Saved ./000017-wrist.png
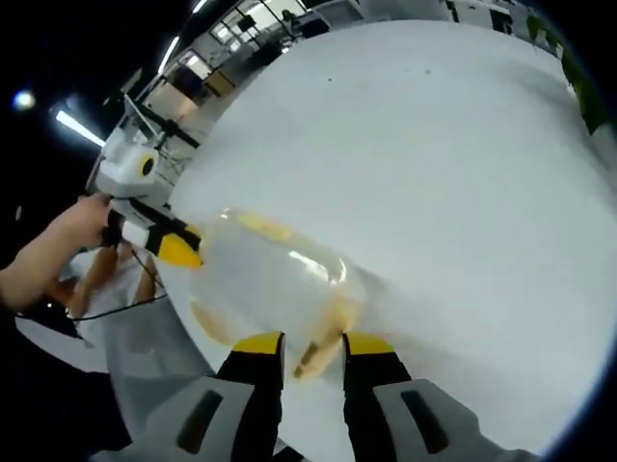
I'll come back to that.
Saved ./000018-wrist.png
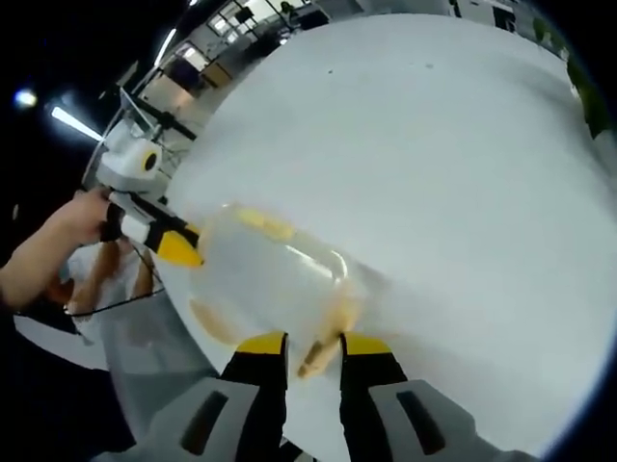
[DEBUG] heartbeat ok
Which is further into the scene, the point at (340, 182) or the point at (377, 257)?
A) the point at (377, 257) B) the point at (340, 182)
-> B
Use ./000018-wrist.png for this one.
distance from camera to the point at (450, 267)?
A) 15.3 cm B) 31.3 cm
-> A
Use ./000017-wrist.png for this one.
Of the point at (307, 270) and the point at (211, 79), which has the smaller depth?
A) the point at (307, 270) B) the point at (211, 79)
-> A
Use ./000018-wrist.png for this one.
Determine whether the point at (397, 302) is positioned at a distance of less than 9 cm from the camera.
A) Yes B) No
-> B
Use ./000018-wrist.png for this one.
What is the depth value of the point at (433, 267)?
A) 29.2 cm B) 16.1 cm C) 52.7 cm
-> B
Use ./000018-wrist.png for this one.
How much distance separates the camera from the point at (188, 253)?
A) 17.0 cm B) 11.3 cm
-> A
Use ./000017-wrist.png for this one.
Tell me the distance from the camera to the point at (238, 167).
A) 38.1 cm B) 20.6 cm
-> A
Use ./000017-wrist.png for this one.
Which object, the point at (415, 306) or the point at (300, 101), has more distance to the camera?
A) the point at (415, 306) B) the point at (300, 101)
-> B
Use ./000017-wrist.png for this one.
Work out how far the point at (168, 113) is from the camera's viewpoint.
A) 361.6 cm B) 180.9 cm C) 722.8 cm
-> A
